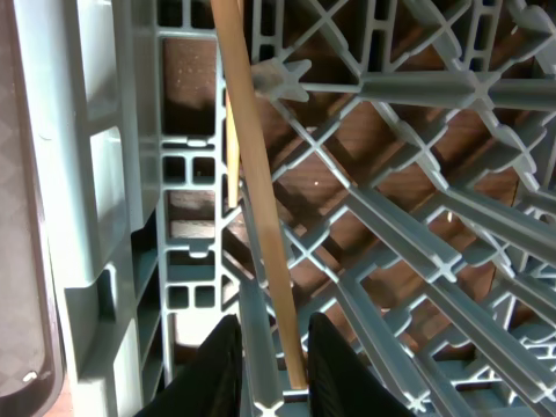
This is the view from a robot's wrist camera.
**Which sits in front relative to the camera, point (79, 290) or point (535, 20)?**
Point (79, 290)

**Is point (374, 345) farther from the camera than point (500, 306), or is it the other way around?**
Point (500, 306)

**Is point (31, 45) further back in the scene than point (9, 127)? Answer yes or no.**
No

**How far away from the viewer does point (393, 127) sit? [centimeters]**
19.0 cm

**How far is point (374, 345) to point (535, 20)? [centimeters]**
16.1 cm

